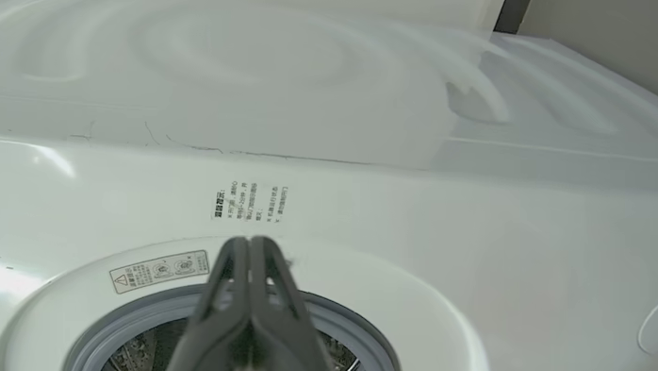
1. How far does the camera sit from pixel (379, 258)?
354 millimeters.
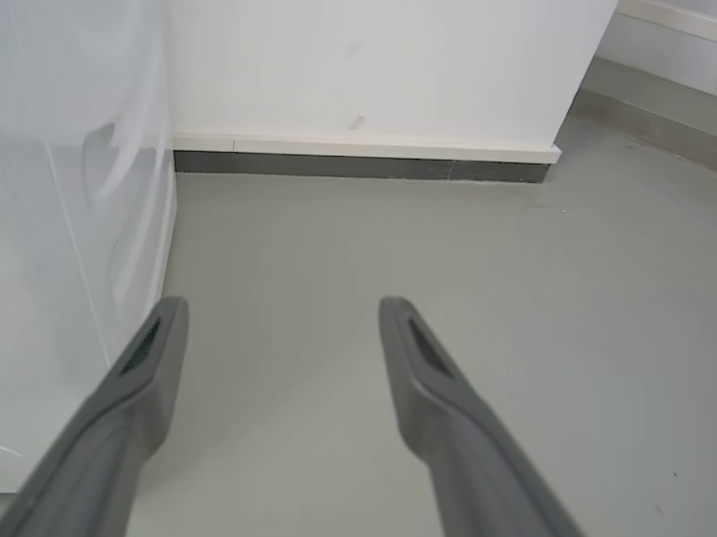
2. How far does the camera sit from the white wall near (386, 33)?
772 millimeters.
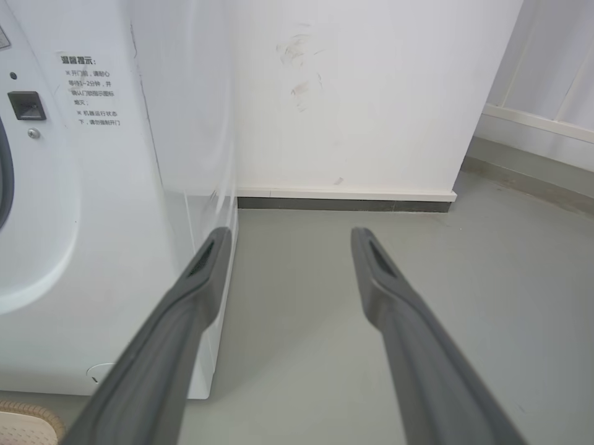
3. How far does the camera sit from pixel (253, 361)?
576 millimeters.
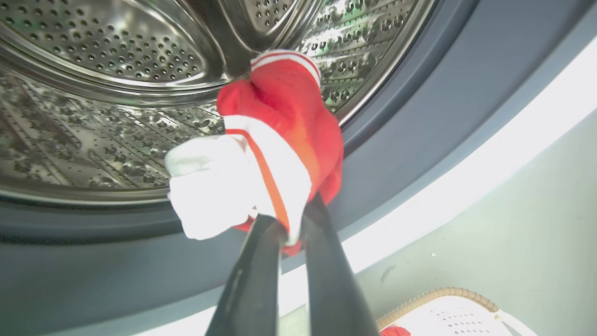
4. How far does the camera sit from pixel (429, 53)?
178 millimeters.
